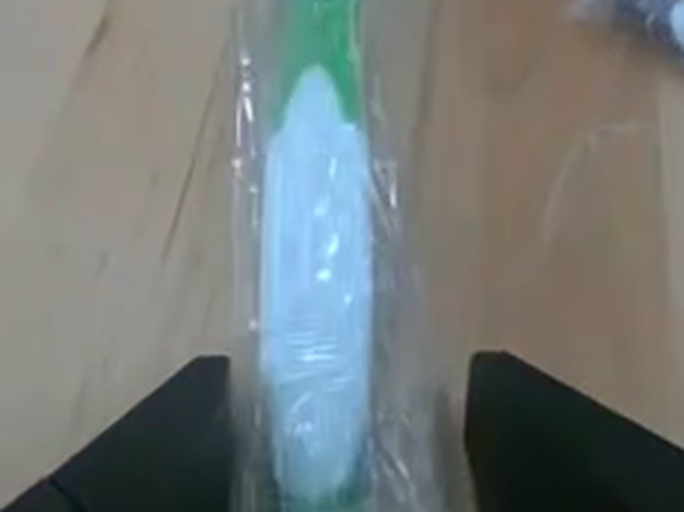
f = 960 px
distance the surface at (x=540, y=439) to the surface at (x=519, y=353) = 0.7 inches.
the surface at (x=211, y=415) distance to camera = 3.5 inches.
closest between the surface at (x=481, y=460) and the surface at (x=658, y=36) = The surface at (x=481, y=460).
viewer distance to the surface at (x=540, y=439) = 3.4 inches.
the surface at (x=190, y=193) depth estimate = 4.5 inches.
